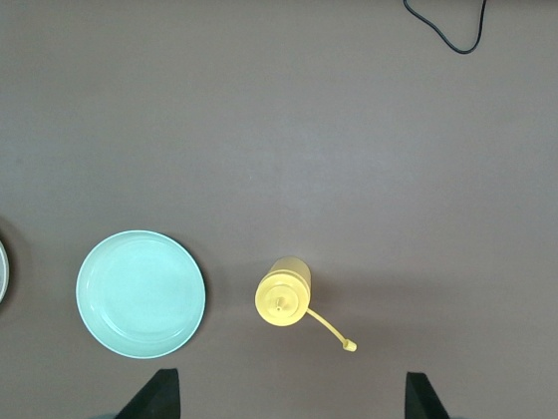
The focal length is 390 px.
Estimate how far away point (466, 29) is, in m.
0.57
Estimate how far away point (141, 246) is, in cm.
59.1
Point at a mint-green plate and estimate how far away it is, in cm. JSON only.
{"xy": [140, 293], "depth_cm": 59.9}
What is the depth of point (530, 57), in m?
0.57
